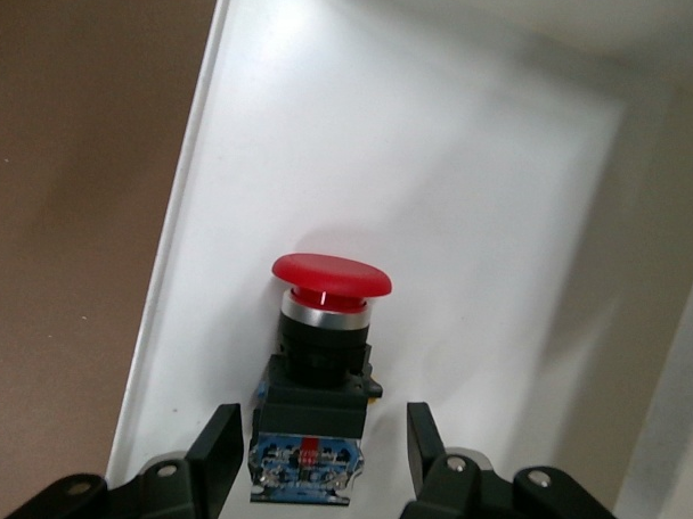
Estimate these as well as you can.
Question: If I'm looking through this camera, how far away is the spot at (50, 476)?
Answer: around 310 mm

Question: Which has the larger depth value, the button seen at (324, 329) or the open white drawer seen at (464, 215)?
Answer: the open white drawer

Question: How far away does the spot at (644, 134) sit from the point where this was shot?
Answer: around 170 mm

